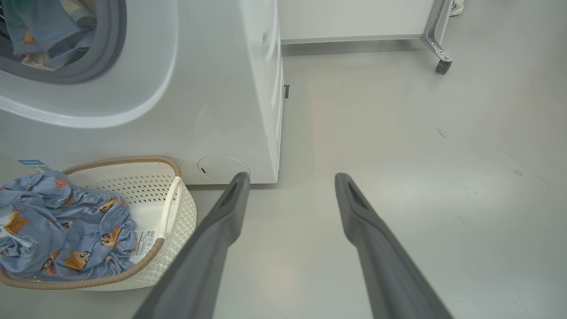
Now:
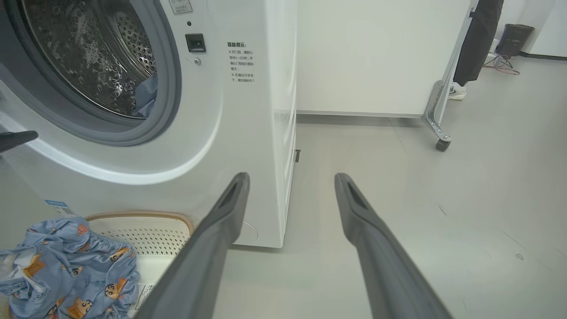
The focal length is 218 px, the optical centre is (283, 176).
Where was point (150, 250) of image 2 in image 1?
[142, 199]
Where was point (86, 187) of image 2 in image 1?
[54, 137]
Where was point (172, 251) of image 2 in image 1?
[165, 197]
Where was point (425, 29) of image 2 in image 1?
out of view
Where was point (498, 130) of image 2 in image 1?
[502, 48]
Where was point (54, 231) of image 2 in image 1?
[30, 187]
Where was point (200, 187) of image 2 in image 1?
[177, 121]
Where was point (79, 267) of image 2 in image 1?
[69, 222]
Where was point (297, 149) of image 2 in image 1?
[286, 85]
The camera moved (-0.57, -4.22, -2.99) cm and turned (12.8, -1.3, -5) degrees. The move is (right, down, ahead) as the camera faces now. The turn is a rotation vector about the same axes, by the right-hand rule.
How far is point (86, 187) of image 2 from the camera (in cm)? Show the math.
Same point in image 1: (54, 137)
Lens distortion: too large to triangulate
Depth by eye ≈ 42.7 cm
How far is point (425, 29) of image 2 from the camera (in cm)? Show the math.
Same point in image 1: out of view, so can't triangulate
Depth by eye ≈ 74.7 cm
